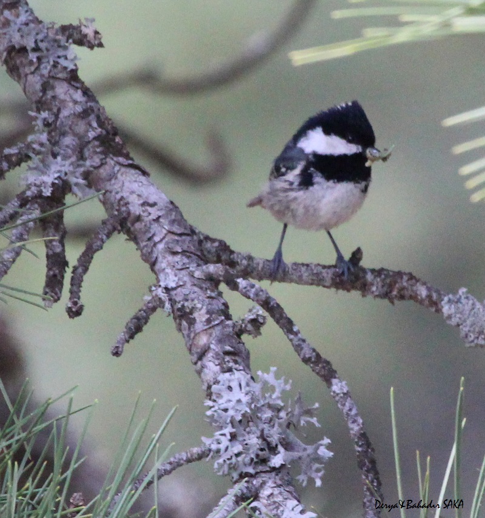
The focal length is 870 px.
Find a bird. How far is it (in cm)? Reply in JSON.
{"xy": [321, 175], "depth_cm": 38.5}
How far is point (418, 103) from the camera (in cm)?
44.5
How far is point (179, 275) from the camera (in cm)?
30.3
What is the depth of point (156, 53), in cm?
46.4
